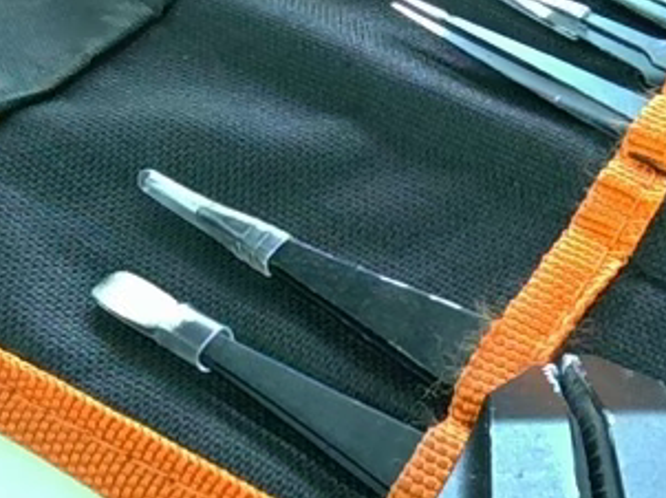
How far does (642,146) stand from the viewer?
0.402 ft

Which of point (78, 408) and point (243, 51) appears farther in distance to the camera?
point (243, 51)

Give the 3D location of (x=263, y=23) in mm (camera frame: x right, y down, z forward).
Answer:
(-11, -36, 147)

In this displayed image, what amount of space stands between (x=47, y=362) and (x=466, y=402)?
0.05 m

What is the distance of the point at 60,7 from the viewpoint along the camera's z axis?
0.15 metres

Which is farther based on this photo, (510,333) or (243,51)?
(243,51)

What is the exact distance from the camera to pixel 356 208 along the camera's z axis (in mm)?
126

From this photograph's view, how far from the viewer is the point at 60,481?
0.347 feet

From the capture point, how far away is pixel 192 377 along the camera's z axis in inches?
4.41

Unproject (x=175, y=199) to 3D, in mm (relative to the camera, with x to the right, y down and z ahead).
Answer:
(-21, -7, 124)

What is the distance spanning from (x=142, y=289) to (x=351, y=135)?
38 mm

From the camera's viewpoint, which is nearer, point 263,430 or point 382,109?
point 263,430

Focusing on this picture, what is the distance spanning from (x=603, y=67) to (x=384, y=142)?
0.124 feet

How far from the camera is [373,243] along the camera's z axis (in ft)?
0.40

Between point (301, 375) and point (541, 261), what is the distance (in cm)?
3.6

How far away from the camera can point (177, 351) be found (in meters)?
0.11

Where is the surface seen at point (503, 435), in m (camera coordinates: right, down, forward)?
(0.015, 0.017, 0.075)

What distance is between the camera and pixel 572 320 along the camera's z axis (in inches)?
4.34

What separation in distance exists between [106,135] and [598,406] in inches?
3.30

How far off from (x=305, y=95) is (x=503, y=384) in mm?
60

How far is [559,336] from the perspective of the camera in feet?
0.36
